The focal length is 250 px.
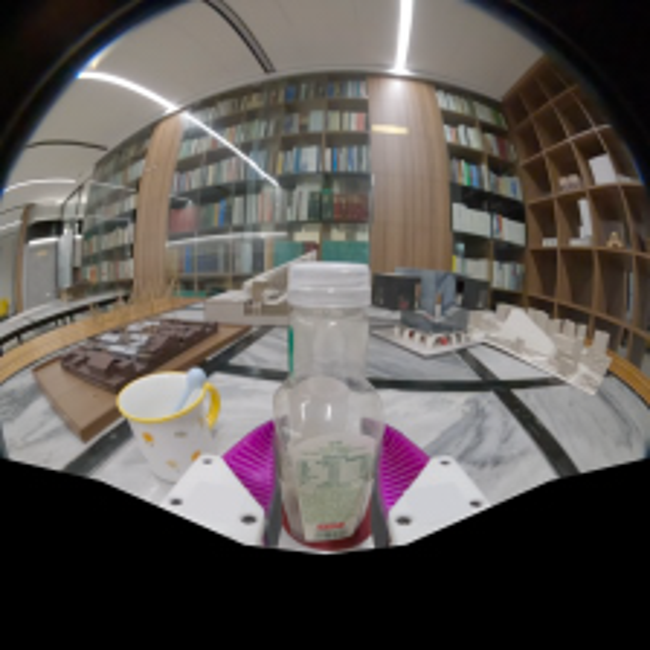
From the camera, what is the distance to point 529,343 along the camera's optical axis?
0.597m

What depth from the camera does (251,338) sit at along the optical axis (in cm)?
70.1

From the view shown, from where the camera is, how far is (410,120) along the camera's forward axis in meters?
1.788

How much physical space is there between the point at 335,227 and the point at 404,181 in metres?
0.797

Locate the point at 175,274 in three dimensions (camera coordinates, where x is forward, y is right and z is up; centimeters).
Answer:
(248.2, -170.2, 56.9)

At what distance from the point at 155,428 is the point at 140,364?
0.295 m

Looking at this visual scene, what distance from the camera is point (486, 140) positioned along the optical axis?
1.702 metres

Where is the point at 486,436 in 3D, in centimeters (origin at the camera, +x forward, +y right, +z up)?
(27.2, 22.2, -15.6)

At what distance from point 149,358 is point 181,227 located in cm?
258.8

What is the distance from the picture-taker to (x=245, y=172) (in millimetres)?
2127

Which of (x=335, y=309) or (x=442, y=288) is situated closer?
(x=335, y=309)

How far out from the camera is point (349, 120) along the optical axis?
1.870 meters

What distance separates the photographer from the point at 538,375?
433 mm

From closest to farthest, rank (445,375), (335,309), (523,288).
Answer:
(335,309)
(445,375)
(523,288)

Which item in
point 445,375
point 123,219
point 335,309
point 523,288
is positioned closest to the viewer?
point 335,309

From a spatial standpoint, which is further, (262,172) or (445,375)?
(262,172)

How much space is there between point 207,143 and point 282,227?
1497 millimetres

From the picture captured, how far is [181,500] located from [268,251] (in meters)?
2.418

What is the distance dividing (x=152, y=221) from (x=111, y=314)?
6.299 ft

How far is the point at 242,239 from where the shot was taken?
7.571 ft

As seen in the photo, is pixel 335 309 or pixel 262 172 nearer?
pixel 335 309

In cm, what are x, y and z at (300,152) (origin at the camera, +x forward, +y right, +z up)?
(202.9, -24.2, 165.8)

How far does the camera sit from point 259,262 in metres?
2.341
